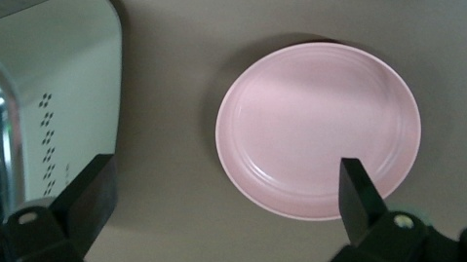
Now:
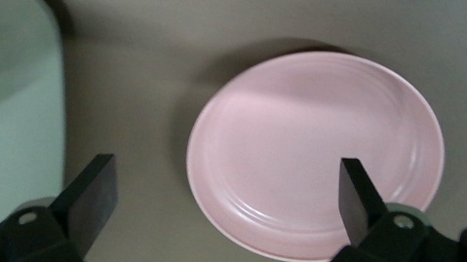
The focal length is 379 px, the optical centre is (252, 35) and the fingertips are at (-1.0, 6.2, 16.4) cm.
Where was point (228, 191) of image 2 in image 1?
[247, 159]
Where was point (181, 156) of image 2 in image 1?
[210, 129]
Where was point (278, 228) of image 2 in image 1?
[287, 192]
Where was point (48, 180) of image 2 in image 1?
[107, 142]
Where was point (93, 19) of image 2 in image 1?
[145, 18]
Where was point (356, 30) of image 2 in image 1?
[351, 27]
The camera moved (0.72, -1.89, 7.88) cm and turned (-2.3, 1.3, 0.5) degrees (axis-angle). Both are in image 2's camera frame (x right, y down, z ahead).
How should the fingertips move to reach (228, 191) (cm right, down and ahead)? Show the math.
Same point in image 1: (247, 159)
Lens distortion: small
With the camera's turn undone = (247, 159) rotated by (2.3, -1.3, -0.5) degrees = (240, 143)
Disparity in y = 143 − 191 = -48 px
Pixels from centre = 143 − 35 = 108 px
Depth = (focal length × move down − pixels from centre × move ahead) / disparity = (379 × (-1.89) − 108 × 7.88) / (-48) = (-716.31 − 851.04) / (-48) = -1567.35 / (-48) = 32.7 cm
Right of the camera = (x − centre x) × depth / focal length = (228 − 252) × 32.7 / 379 = -2.1 cm
Down from the camera = (y − centre y) × depth / focal length = (191 − 35) × 32.7 / 379 = 13.5 cm
Offset = (right, down, depth) − fingertips = (-2.1, 13.5, 32.7) − (-1.0, 6.2, 16.4) = (-1.1, 7.3, 16.3) cm
Between the fingers? no
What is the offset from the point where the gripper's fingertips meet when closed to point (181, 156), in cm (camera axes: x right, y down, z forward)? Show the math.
Same point in image 1: (210, 129)
Lens distortion: small
With the camera's turn undone = (210, 129) rotated by (2.3, -1.3, -0.5) degrees = (202, 114)
Disparity in y = 114 − 156 = -42 px
Pixels from centre = 114 − 35 = 79 px
Depth = (focal length × move down − pixels from centre × move ahead) / disparity = (379 × (-1.89) − 79 × 7.88) / (-42) = (-716.31 − 622.52) / (-42) = -1338.83 / (-42) = 31.9 cm
Right of the camera = (x − centre x) × depth / focal length = (181 − 252) × 31.9 / 379 = -6.0 cm
Down from the camera = (y − centre y) × depth / focal length = (156 − 35) × 31.9 / 379 = 10.2 cm
Offset = (right, down, depth) − fingertips = (-6.0, 10.2, 31.9) − (-1.0, 6.2, 16.4) = (-5.0, 4.0, 15.5) cm
Between the fingers? no
